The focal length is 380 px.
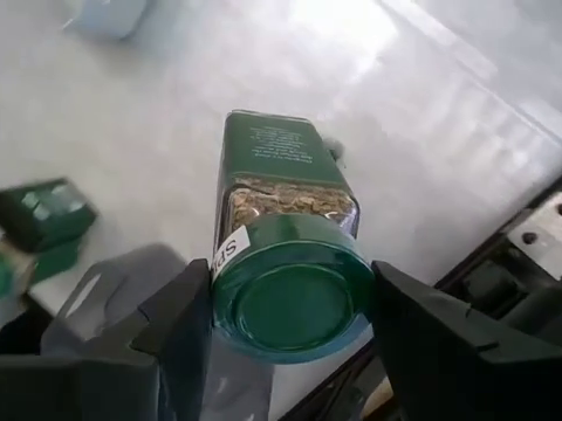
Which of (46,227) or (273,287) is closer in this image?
(273,287)

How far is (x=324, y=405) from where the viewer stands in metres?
0.362

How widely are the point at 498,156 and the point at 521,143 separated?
1.8cm

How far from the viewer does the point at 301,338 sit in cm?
9.8

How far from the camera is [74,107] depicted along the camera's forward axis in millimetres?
371

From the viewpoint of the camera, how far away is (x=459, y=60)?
295 mm

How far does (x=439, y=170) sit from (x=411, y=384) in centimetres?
26.2

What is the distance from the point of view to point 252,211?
0.106m

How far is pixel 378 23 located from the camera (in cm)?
30.1

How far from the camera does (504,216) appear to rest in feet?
1.025

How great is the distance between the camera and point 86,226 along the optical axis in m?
0.374

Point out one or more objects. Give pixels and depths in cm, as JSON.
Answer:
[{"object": "green round-capped jar", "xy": [286, 234], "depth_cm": 9.0}]

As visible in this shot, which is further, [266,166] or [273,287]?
[266,166]

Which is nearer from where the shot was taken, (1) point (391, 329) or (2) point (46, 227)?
(1) point (391, 329)

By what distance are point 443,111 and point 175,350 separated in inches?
11.64

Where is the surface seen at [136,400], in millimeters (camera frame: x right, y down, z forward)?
(-21, 27, 53)

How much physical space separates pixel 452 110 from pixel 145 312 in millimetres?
297

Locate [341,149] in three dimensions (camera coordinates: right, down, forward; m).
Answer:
(0.050, -0.052, 0.327)
